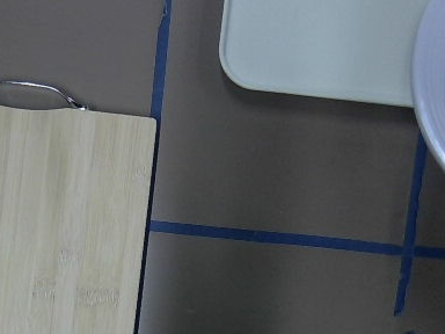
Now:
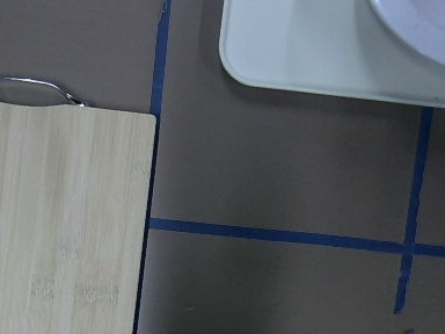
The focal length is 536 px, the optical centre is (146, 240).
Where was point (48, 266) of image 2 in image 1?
[49, 268]
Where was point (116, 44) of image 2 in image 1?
[117, 48]
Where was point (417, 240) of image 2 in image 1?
[417, 243]
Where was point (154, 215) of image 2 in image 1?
[155, 217]
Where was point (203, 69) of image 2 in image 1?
[203, 72]
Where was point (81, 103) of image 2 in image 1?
[82, 107]
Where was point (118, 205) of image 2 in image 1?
[119, 208]
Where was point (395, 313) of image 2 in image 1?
[396, 315]
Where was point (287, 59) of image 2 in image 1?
[287, 62]
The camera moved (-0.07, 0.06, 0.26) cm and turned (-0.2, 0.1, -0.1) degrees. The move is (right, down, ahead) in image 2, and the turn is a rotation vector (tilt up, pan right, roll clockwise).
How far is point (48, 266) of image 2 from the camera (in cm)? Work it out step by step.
Match in image 1: (49, 268)
Lens distortion: small
With the camera's turn undone = (49, 268) rotated by (0.2, -0.1, 0.1) degrees = (48, 266)
Parallax in x = 48 - 48 = 0 px, too small to triangulate
Depth ≈ 46.8 cm
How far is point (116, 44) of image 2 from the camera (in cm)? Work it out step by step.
Match in image 1: (117, 48)
Lens distortion: small
With the camera's turn undone = (117, 48) rotated by (0.2, -0.1, 0.1) degrees = (116, 46)
Parallax in y = 46 - 44 = 2 px, too small to triangulate
Depth ≈ 47.1 cm
